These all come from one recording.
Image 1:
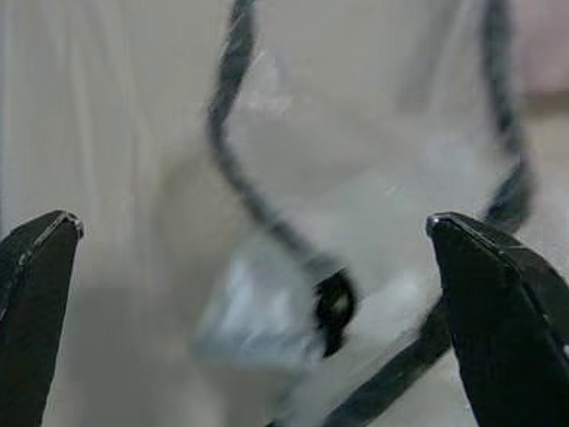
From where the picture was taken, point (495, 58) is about 31.8 cm away.
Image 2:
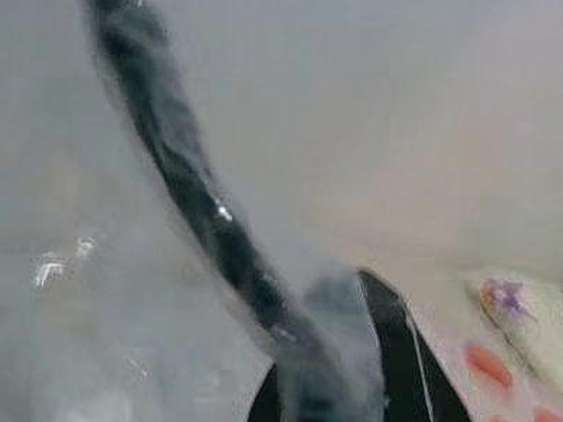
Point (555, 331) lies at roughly 93.2 cm from the camera.
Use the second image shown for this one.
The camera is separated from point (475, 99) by 82.2 cm.
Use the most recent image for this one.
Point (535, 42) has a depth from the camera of 82.0 cm.
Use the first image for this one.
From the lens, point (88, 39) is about 46.8 cm away.
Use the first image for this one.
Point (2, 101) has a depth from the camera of 48.9 cm.
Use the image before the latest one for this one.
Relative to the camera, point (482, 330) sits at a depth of 9.5 cm.
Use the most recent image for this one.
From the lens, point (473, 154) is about 86.0 cm away.
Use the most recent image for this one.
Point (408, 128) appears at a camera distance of 80.9 cm.
